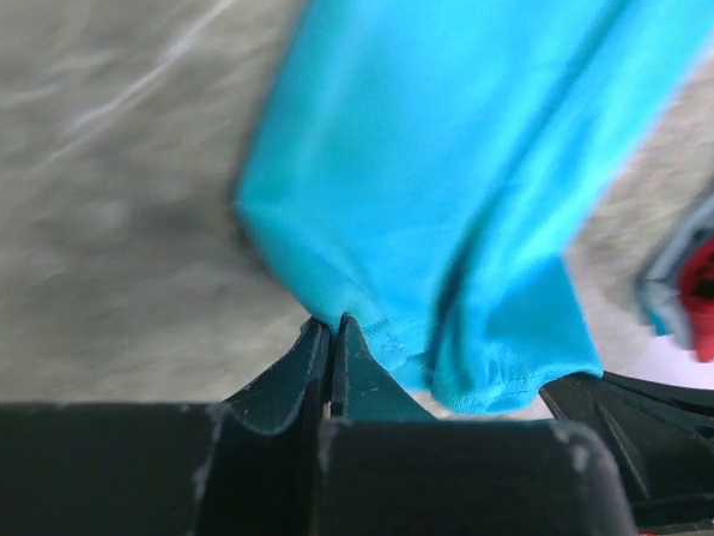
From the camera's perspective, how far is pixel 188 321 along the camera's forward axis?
16.4 cm

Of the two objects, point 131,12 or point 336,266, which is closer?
point 131,12

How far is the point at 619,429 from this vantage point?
22.9 centimetres

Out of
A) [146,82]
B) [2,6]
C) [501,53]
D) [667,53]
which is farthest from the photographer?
[667,53]

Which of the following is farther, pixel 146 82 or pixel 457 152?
pixel 457 152

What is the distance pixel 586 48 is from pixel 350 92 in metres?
0.126

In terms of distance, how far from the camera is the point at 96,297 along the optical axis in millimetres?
139

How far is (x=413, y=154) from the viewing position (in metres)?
0.182

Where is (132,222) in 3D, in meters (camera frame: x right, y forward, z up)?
(-0.064, 0.132, 0.013)

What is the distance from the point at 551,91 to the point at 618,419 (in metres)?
0.160

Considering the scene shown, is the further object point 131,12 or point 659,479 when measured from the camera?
point 659,479

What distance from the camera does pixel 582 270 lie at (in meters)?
0.358

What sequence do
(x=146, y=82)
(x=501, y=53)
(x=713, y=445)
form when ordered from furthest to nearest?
(x=713, y=445) > (x=501, y=53) > (x=146, y=82)

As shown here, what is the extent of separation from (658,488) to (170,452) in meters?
0.262

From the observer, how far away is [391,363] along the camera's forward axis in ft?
0.709

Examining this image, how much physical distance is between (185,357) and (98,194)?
72mm

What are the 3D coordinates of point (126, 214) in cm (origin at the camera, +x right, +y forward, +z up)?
(-6.4, 13.0, 1.5)

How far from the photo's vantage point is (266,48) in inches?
5.00

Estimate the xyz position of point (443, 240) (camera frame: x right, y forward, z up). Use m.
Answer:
(0.041, 0.221, 0.013)

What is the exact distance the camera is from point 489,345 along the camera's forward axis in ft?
0.764

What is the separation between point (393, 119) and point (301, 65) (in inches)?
1.71

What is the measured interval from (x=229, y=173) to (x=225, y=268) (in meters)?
0.035

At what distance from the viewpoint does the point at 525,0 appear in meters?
0.172
